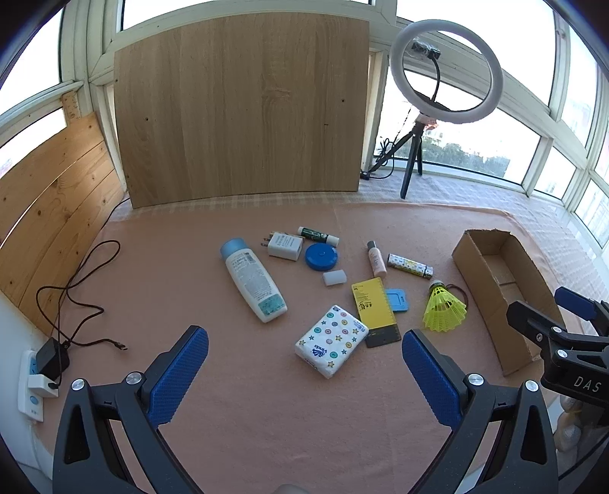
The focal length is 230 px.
With axes x right, y down, z forward, give the vector in inches that goes from the camera to the white lotion bottle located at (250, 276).
Answer:
(-2.9, 0.9, 12.1)
With the camera at the origin and axes x right, y down, z forward, what are the coordinates of the round blue disc in inches?
Answer:
(0.9, -0.2, 14.0)
Give me the signed offset of the yellow shuttlecock from the camera along each of the axes x right, y down, z forward, in inches.
Answer:
(7.4, 2.9, 10.6)
